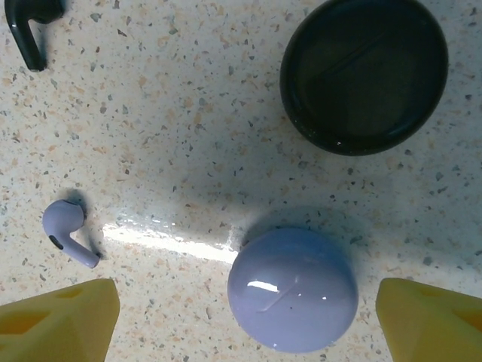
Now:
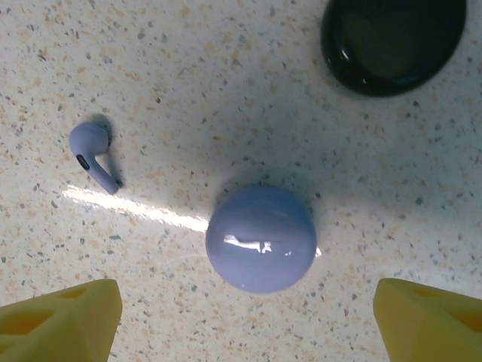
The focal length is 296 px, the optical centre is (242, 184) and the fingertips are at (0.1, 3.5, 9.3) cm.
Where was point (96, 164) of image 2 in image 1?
[71, 241]
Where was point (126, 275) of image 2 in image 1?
[117, 345]
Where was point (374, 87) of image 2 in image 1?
[356, 147]
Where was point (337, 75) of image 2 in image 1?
[305, 136]
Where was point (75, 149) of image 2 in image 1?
[48, 230]
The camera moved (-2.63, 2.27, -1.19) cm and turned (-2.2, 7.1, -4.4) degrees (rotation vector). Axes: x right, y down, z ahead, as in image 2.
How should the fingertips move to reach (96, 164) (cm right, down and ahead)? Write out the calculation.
In image 1: (71, 241)
Lens distortion: small
Without the rotation = (71, 241) rotated by (2.2, -7.1, 4.4) degrees = (15, 218)
Parallax in x = 15 − 96 = -81 px
Pixels from centre = 15 − 242 = -227 px
Depth = (focal length × move right − pixels from centre × move ahead) / parallax = (296 × (-2.63) − (-227) × (-1.19)) / (-81) = (-778.48 − 270.13) / (-81) = -1048.61 / (-81) = 12.9 cm
Right of the camera = (x − centre x) × depth / focal length = (96 − 242) × 12.9 / 296 = -6.4 cm
Down from the camera = (y − centre y) × depth / focal length = (164 − 184) × 12.9 / 296 = -0.9 cm
Offset = (right, down, depth) − fingertips = (-6.4, -0.9, 12.9) − (0.1, 3.5, 9.3) = (-6.5, -4.4, 3.6) cm
Would closing now pinch that exact spot? no
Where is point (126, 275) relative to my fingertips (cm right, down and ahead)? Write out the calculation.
In image 1: (117, 345)
Lens distortion: small
Without the rotation = (117, 345) rotated by (2.2, -7.1, 4.4) degrees = (62, 329)
Parallax in x = 62 − 126 = -64 px
Pixels from centre = 62 − 242 = -180 px
Depth = (focal length × move right − pixels from centre × move ahead) / parallax = (296 × (-2.63) − (-180) × (-1.19)) / (-64) = (-778.48 − 214.2) / (-64) = -992.68 / (-64) = 15.5 cm
Right of the camera = (x − centre x) × depth / focal length = (126 − 242) × 15.5 / 296 = -6.1 cm
Down from the camera = (y − centre y) × depth / focal length = (275 − 184) × 15.5 / 296 = 4.8 cm
Offset = (right, down, depth) − fingertips = (-6.1, 4.8, 15.5) − (0.1, 3.5, 9.3) = (-6.2, 1.3, 6.2) cm
Would closing now pinch that exact spot? no
